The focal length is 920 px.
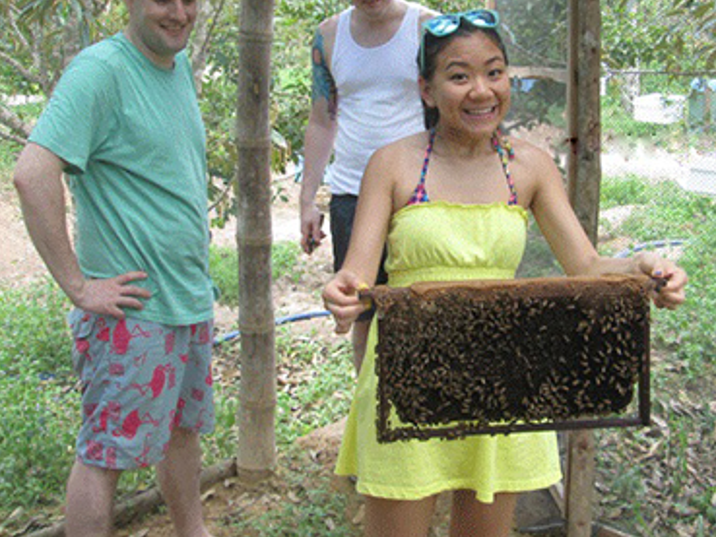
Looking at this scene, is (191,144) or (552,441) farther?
(191,144)

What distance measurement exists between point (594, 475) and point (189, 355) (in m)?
1.83

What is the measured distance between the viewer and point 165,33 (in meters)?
2.93

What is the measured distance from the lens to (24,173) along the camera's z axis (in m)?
2.70

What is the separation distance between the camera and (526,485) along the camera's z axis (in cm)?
243

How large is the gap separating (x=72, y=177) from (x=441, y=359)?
1.39 m

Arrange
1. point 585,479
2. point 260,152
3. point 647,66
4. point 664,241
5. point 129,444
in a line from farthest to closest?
1. point 647,66
2. point 664,241
3. point 260,152
4. point 585,479
5. point 129,444

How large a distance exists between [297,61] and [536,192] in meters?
8.48

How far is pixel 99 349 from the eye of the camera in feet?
9.71

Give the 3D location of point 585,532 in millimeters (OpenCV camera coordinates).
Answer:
(884, 1026, 3549)

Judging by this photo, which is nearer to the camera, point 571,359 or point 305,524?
point 571,359

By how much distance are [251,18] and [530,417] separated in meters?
2.46

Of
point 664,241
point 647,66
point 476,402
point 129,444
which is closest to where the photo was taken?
point 476,402

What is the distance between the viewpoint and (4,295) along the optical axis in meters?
8.12

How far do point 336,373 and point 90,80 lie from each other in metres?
3.63

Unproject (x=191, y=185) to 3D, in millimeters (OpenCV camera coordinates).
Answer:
(-551, -277, 3073)

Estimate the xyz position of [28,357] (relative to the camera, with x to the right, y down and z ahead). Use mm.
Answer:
(-2260, 610, 6481)

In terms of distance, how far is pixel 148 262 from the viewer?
299 cm

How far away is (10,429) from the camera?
486 centimetres

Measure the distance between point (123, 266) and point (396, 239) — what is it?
1.01m

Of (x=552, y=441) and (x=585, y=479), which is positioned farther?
(x=585, y=479)

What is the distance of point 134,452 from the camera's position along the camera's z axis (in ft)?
9.81

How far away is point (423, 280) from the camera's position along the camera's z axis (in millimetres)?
2414
